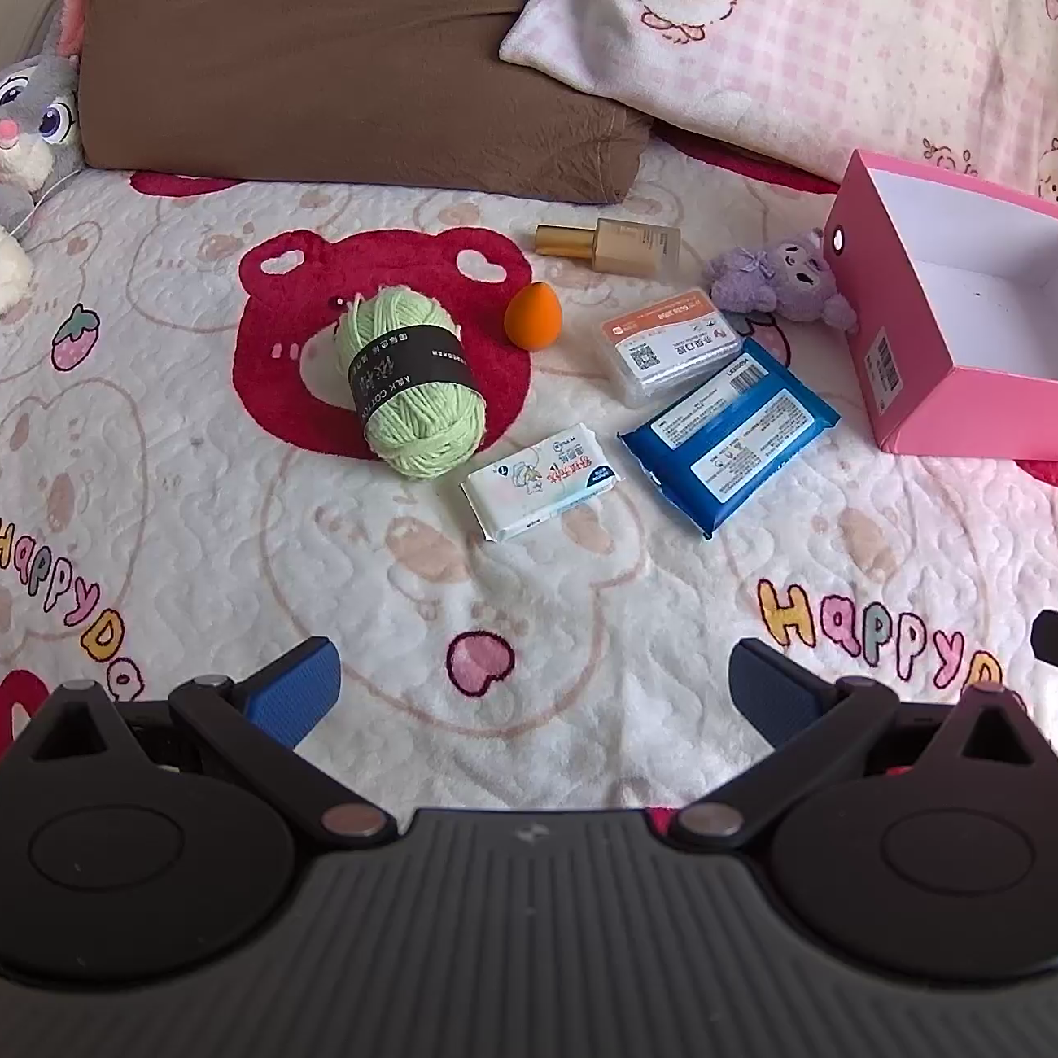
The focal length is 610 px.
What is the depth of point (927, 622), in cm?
31.8
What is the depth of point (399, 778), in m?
0.292
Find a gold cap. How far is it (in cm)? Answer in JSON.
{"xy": [566, 242], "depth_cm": 43.1}
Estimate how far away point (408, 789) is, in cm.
29.0
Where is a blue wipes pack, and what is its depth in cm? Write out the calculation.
Location: (727, 435)
Opposite edges: (692, 391), (770, 478)
Span in pixels = sqrt((770 - 692)^2 + (478 - 391)^2) = 117 px
Real span: about 7.3 cm
Distance = focal length * real span / span in pixels = 610 * 7.3 / 117 = 38.1 cm
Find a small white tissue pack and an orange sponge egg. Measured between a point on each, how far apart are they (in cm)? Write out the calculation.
Small white tissue pack: pixel (540, 490), depth: about 34.9 cm
Orange sponge egg: pixel (534, 316), depth: about 38.2 cm
Gap in the image plane: about 11.4 cm
Depth gap = 38.2 - 34.9 = 3.3 cm
Straight-line distance = sqrt(gap in the image plane^2 + depth gap^2) = sqrt(11.4^2 + 3.3^2) = 11.9 cm
